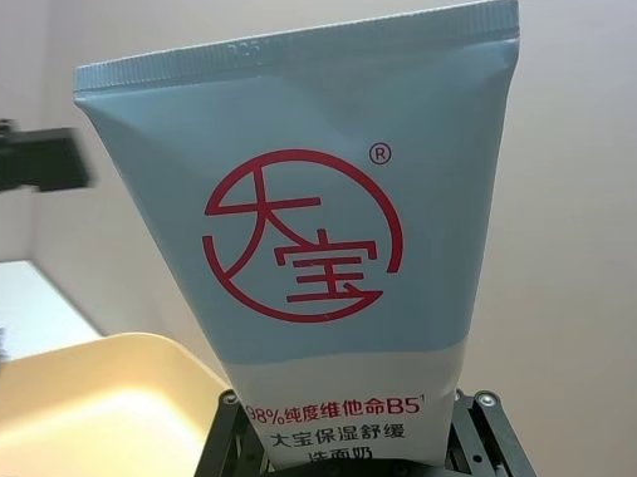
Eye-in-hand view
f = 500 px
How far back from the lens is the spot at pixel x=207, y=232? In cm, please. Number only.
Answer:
9.1
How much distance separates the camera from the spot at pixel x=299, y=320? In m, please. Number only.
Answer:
0.100
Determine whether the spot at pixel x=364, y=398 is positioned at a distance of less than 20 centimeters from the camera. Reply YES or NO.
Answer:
YES
